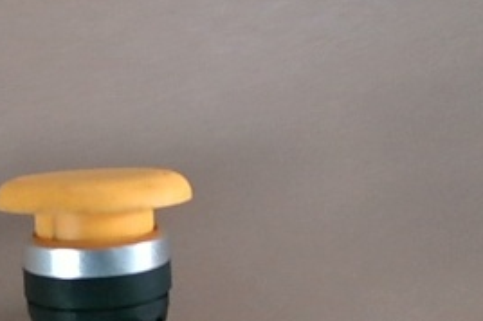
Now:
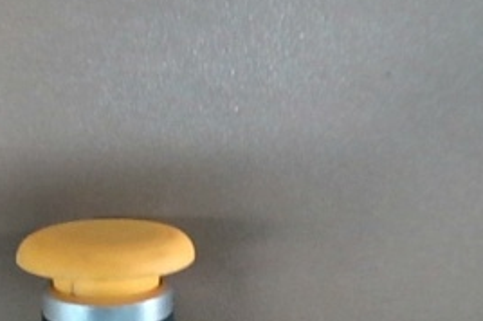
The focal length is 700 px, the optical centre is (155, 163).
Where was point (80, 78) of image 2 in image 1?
[271, 60]
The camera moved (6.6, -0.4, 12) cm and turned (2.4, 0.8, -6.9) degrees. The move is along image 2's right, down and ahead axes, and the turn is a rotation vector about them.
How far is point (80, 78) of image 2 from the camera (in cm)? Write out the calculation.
Same point in image 1: (271, 60)
Lens distortion: small
With the camera's turn undone = (271, 60) rotated by (-2.4, -0.8, 6.9) degrees = (270, 104)
Disparity in x = 270 − 80 = 190 px
Pixels from centre = 270 − 155 = 115 px
Depth = (focal length × move right − pixels from centre × move ahead) ÷ disparity = (700 × 6.6 − 115 × 12) ÷ 190 = (4620 − 1380) ÷ 190 = 3240 ÷ 190 = 17.1 cm
